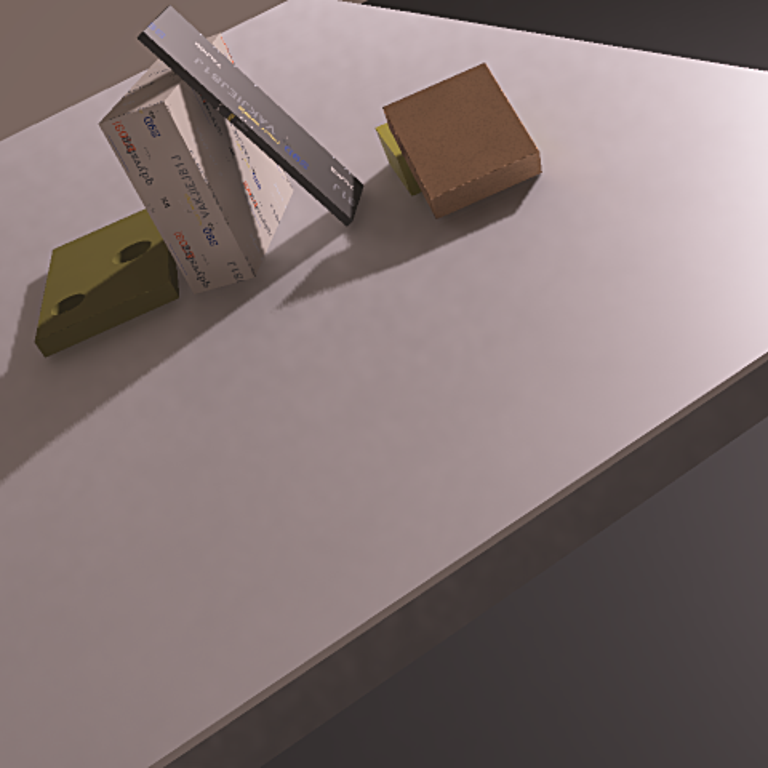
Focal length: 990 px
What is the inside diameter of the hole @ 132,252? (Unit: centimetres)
2.9 cm

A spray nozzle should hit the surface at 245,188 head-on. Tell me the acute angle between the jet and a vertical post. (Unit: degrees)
90°

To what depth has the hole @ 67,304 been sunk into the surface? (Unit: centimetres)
0.7 cm

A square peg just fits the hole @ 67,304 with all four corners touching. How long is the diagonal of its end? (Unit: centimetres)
2.4 cm

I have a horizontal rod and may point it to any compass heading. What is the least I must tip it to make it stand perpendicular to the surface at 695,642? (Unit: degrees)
90°

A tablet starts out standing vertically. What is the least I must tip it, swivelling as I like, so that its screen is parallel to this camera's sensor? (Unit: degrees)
32°

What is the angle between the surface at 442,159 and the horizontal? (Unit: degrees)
29°

